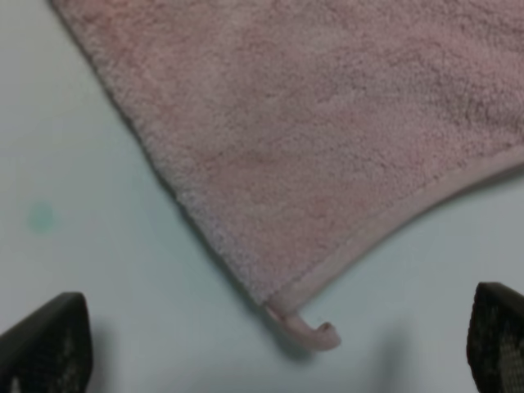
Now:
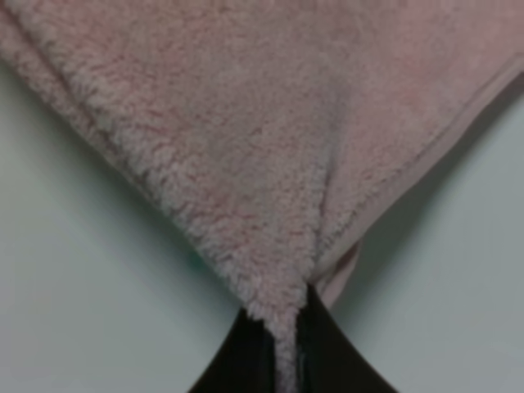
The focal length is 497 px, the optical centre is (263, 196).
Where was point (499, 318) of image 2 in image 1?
out of view
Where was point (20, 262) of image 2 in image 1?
out of view
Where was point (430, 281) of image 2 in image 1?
[373, 346]
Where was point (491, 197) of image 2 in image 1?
[487, 260]
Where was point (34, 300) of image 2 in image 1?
out of view
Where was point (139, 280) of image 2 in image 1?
out of view
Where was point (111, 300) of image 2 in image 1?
out of view
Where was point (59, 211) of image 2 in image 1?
out of view
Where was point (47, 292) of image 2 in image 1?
out of view
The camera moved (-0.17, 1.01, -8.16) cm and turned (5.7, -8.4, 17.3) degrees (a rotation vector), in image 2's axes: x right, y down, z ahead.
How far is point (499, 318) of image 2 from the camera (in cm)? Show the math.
Same point in image 1: out of view, so can't triangulate
Estimated depth ≈ 24.2 cm
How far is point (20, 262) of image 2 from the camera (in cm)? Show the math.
Same point in image 1: out of view, so can't triangulate
Estimated depth ≈ 22.7 cm
